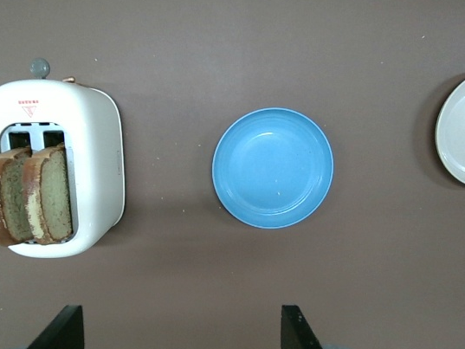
### What's the fingertip-to-target distance if the target is the white toaster? (Unit: centimetres) Digits only.
33.0

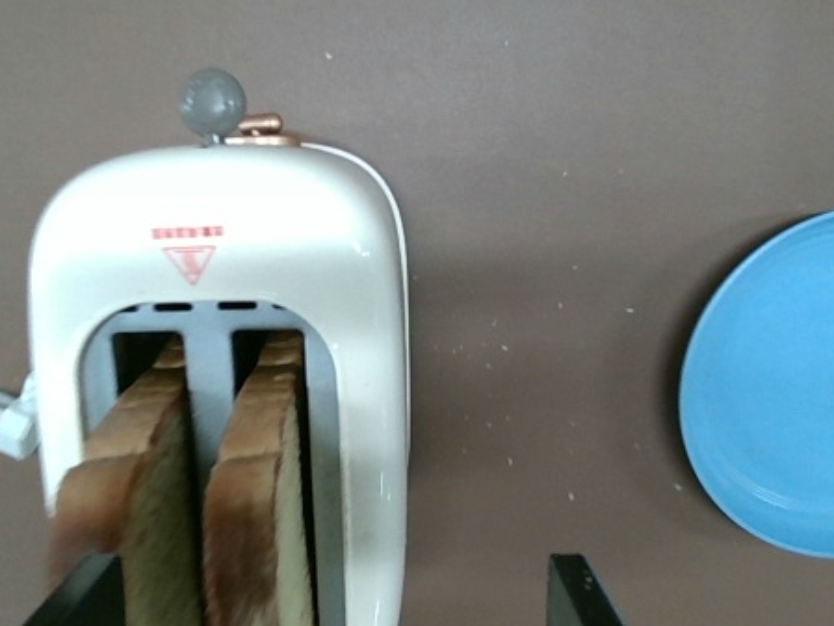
### What's the fingertip-to-target distance if the target is the slice @ 255,535? (Unit: centimetres) Digits only.
3.3

